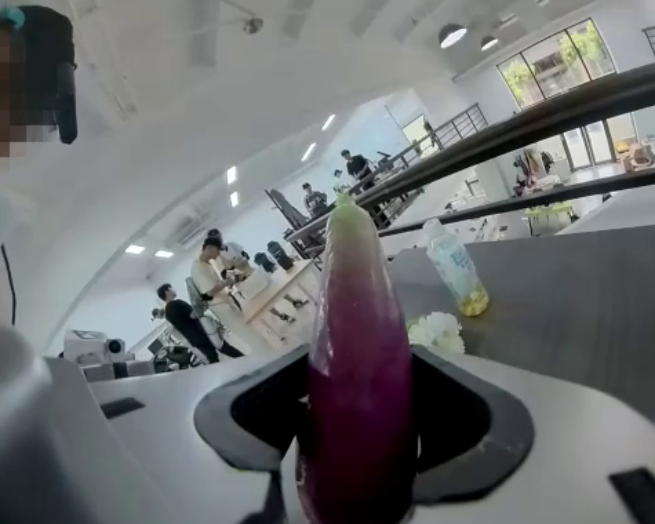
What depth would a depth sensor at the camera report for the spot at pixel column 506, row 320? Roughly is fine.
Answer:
11 in
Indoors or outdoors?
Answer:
Indoors
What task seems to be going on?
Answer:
A gripper seems to be holding or picking up a long purple vegetable-like object.
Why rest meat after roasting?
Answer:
Resting lets the juices settle so less is lost when the meat is cut.
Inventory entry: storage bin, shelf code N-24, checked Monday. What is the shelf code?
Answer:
N-24
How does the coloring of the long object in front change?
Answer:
It fades from pale green at the tip to deep purple lower down.
